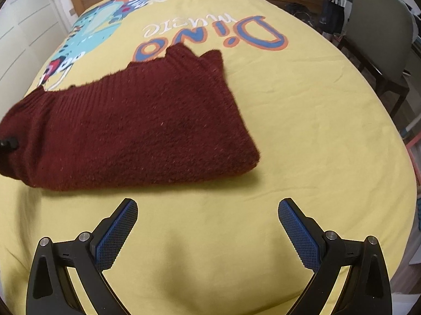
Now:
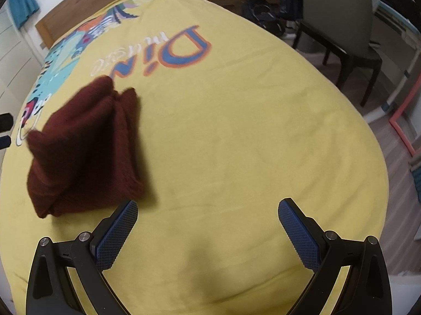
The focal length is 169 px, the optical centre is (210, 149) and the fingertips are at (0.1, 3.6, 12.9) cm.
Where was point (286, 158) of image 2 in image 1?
[365, 155]
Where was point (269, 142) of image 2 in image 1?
[355, 138]
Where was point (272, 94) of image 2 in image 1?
[349, 98]
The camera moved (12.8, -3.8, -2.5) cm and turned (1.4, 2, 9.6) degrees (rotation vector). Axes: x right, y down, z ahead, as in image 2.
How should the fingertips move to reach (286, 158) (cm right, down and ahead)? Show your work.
Match in image 1: (365, 155)
Lens distortion: too large to triangulate
Depth: about 20.7 cm
Right of the camera: about 10.0 cm
Down from the camera: about 1.2 cm
Offset = (right, down, depth) - fingertips = (10.0, 1.2, 20.7) - (0.1, 3.6, 12.9) = (9.9, -2.4, 7.8) cm
Between the fingers? no
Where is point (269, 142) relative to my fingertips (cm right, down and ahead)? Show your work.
Match in image 1: (355, 138)
Lens distortion: too large to triangulate
Depth: about 22.1 cm
Right of the camera: about 8.1 cm
Down from the camera: about -1.0 cm
Offset = (right, down, depth) - fingertips = (8.1, -1.0, 22.1) - (0.1, 3.6, 12.9) = (8.0, -4.6, 9.2) cm
Between the fingers? no
